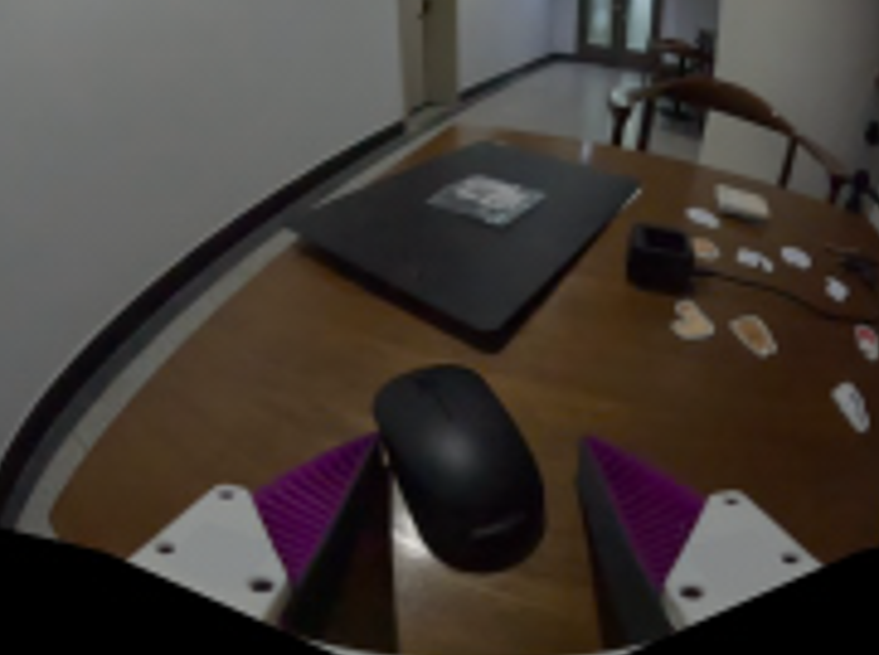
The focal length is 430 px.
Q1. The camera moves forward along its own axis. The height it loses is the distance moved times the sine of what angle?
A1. 43 deg

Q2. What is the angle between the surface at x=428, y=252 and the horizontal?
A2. 2 deg

